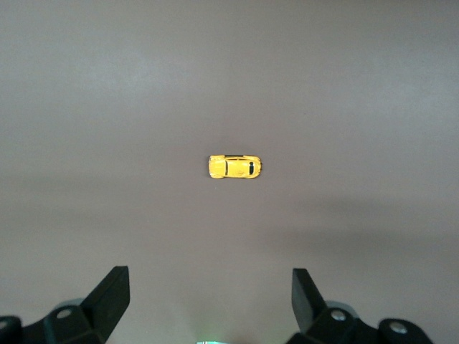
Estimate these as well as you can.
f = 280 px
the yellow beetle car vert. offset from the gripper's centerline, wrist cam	2.7 centimetres up
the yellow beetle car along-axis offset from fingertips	39.4 centimetres
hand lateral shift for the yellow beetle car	1.6 centimetres to the right
